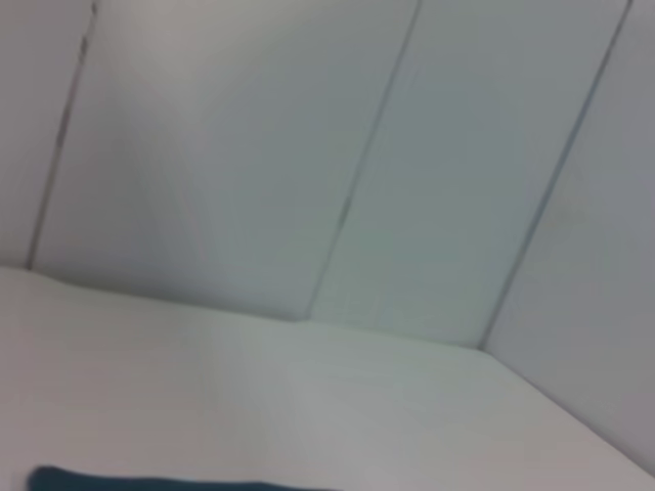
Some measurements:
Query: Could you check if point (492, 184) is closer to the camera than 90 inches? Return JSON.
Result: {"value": true}
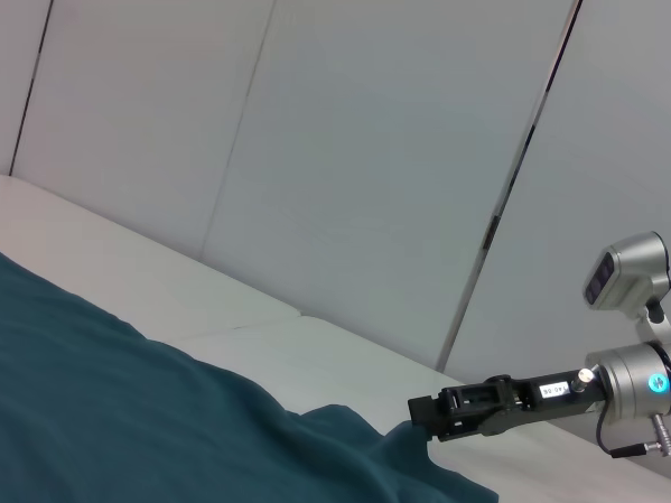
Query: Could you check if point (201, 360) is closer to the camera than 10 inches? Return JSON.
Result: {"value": false}
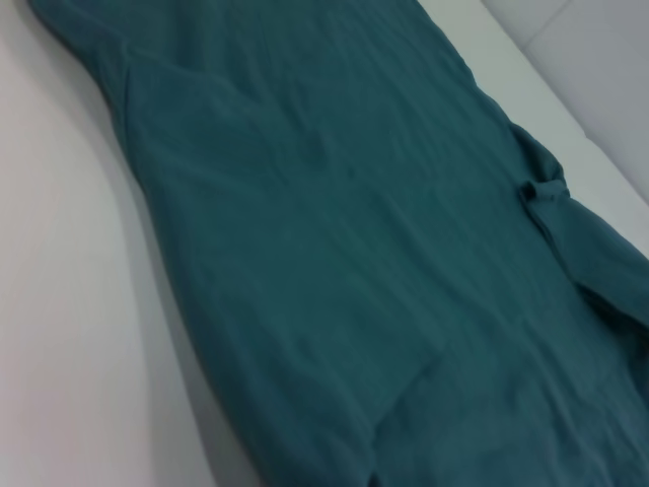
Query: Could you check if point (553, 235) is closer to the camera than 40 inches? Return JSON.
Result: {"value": true}
